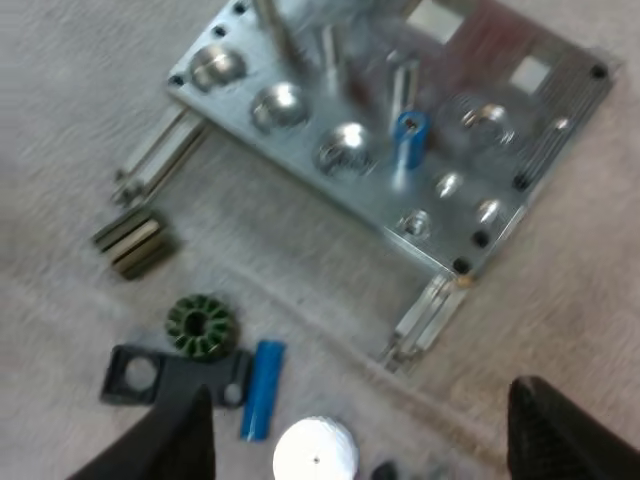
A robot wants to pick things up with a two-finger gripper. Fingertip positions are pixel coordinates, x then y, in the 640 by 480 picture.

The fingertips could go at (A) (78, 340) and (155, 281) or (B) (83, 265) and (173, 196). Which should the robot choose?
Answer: B

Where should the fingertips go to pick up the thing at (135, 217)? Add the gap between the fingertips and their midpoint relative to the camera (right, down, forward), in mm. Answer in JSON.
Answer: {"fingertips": [[103, 273], [177, 218]], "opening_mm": 64, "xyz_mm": [-132, -3, 431]}

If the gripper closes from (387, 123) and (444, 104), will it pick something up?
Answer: No

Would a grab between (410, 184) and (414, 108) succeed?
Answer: Yes

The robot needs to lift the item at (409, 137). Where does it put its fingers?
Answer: [[375, 141], [441, 151]]

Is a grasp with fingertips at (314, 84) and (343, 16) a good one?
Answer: Yes

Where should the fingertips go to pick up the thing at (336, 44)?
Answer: [[300, 44], [365, 59]]

